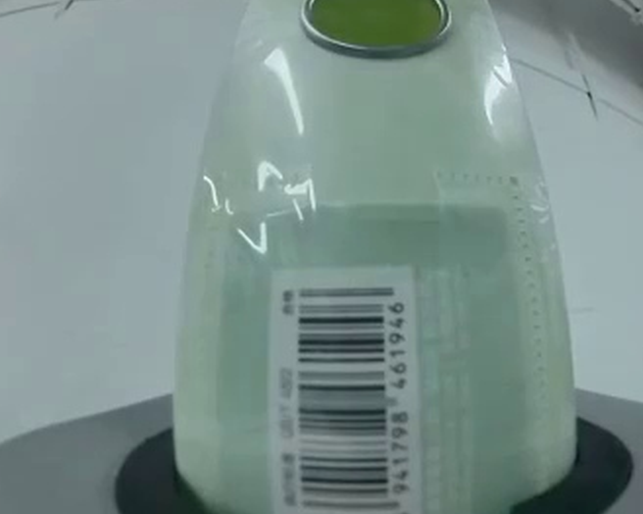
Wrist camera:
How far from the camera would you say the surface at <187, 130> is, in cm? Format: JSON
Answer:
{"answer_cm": 78.5}
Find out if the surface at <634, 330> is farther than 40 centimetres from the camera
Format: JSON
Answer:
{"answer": true}
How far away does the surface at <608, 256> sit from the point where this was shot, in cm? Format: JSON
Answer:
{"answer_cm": 85.2}
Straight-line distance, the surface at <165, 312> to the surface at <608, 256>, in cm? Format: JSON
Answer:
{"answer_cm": 153.2}
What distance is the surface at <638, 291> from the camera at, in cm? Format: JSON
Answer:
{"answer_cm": 84.1}
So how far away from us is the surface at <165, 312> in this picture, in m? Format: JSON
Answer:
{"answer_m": 0.701}
